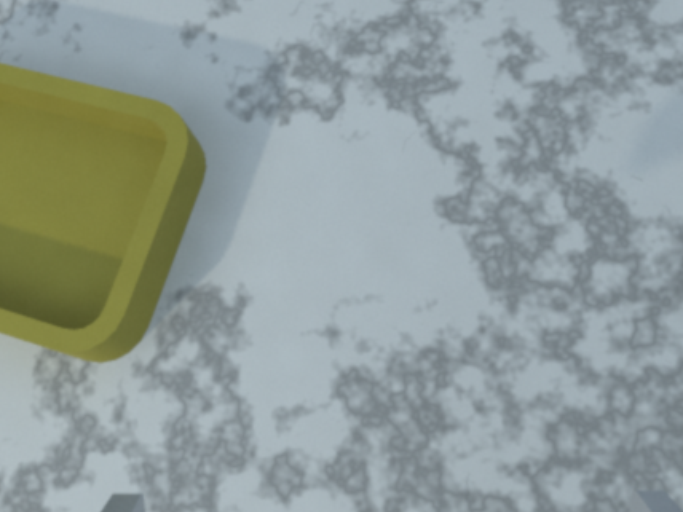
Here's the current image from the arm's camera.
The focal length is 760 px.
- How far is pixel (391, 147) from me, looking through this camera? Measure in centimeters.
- 27.3 centimeters
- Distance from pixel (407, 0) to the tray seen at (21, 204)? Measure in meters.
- 0.163 meters
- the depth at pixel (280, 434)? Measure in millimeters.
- 248 millimeters
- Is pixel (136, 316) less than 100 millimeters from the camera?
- no
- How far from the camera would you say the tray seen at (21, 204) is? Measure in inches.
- 11.1 inches
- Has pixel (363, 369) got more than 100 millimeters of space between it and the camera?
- yes
